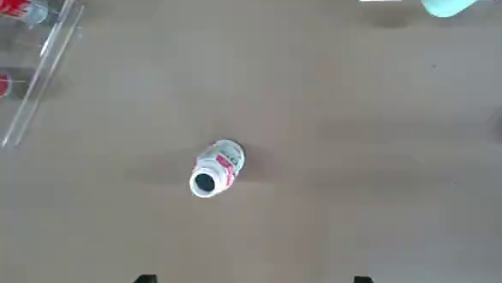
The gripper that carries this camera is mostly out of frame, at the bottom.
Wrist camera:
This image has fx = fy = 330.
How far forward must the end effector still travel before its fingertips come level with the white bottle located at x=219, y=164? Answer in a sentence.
It's 30.4 centimetres.
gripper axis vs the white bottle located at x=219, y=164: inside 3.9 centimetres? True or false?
false
